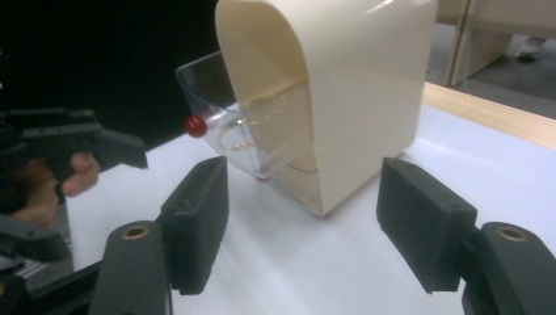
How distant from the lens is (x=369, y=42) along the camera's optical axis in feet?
0.701

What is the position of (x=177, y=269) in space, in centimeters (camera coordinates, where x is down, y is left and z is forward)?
(2.7, 2.4, 6.9)

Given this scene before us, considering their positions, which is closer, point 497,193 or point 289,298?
point 289,298

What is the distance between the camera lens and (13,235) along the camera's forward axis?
141mm

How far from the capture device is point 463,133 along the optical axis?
36.9 cm

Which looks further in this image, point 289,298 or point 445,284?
point 289,298

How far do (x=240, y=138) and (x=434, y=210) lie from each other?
0.482ft

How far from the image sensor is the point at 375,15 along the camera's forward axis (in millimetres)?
211

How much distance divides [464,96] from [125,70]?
2.579 ft

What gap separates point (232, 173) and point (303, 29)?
0.243m

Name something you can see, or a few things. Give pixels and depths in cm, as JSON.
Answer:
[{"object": "red knob", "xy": [194, 125], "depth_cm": 22.2}]

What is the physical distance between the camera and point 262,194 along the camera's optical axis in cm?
34.7

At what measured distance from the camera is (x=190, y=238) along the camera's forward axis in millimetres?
67

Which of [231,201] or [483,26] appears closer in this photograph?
[231,201]

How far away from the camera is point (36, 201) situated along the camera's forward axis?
0.748 feet

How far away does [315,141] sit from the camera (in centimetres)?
22.4

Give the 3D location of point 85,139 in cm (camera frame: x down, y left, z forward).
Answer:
(-1.3, 14.5, 21.4)

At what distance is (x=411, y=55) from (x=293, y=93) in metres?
0.135
